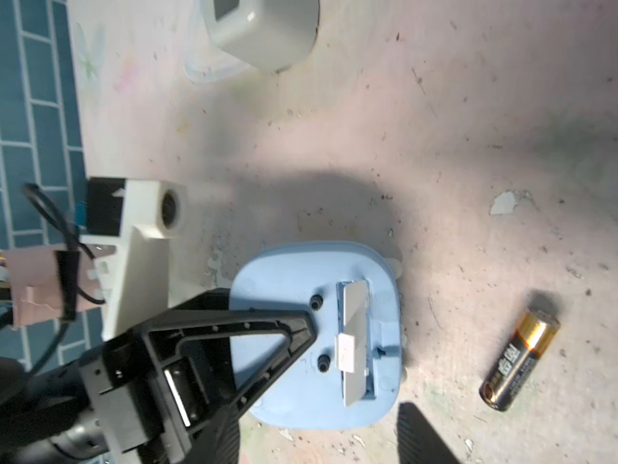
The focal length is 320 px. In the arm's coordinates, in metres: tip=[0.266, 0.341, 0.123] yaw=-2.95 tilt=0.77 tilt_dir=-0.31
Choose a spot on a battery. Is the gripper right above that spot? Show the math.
Battery: at (538, 326)
Going straight down, the gripper lands at: (439, 314)
Offset right in the picture ≈ 0.046 m
Offset up in the picture ≈ 0.009 m, after correcting for the viewing angle (in raw pixels, the point is below the landing spot)
Picture right, in the arm's axes = (cos(yaw), sin(yaw)) = (cos(-2.95), sin(-2.95)) = (-0.982, -0.190)
Picture up, in the arm's axes = (-sin(yaw), cos(yaw)) = (0.190, -0.982)
Move = offset right × picture right + offset up × picture up = 0.046 × (-0.982, -0.190) + 0.009 × (0.190, -0.982) = (-0.043, -0.018) m
Target = tip + move = (0.266, 0.341) + (-0.043, -0.018) = (0.223, 0.323) m
Length of the move = √((-0.043)² + (-0.018)²) = 0.047 m
Lined up (within 0.02 m)? 0.047 ≥ 0.02, so no
